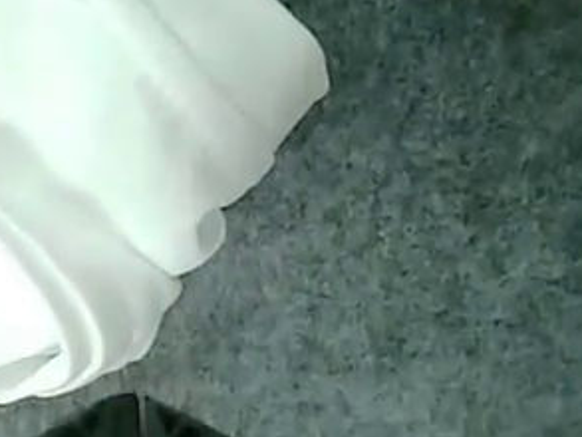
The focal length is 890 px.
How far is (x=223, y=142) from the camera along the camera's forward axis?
164 millimetres

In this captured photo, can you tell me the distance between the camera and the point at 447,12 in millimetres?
198

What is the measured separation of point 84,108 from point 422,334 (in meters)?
0.10

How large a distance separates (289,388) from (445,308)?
0.135ft

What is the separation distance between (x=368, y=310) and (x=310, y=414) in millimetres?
29

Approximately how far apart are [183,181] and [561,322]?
0.10 m

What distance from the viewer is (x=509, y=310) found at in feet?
0.71

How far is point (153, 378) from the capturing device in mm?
210

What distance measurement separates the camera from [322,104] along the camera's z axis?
0.20 m

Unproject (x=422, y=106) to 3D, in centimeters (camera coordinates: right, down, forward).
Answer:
(2.8, -2.4, 20.3)

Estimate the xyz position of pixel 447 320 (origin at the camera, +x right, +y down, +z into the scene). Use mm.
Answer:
(37, 24, 215)

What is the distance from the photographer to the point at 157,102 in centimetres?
16.0

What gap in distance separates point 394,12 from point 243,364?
8.6 centimetres

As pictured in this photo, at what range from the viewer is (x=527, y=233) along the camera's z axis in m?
0.21

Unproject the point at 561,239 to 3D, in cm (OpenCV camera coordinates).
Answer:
(6.1, 0.5, 21.3)

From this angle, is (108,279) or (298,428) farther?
(298,428)

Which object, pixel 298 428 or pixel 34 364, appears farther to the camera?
pixel 298 428

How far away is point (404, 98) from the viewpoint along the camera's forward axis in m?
0.20

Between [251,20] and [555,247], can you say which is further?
[555,247]

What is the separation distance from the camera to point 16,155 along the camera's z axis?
0.16 metres
